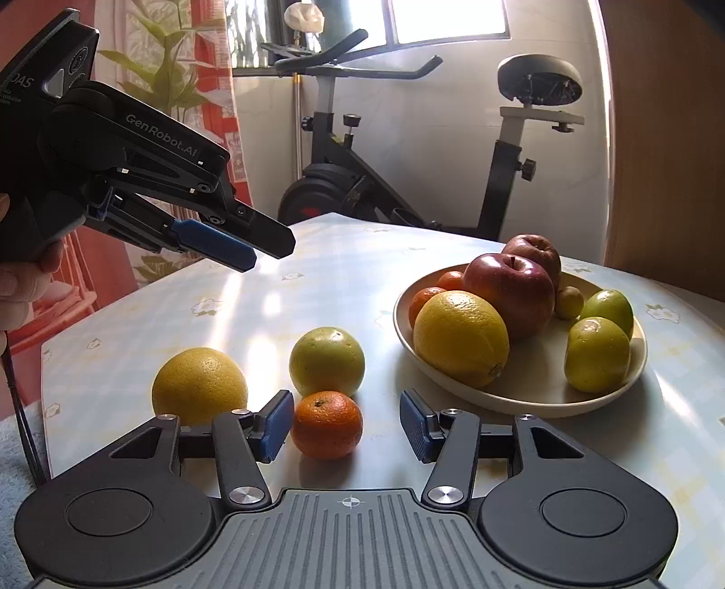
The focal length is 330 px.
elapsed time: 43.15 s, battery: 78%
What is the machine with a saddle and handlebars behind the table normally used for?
Indoor cycling exercise

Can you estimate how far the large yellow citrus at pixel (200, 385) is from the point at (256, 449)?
~3.6 inches.

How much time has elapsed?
43.15 s

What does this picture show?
A gripper in the foreground faces fruit on a cloth-covered table, with a plate of more fruit, another hand-held gripper at the left and an exercise bike behind.

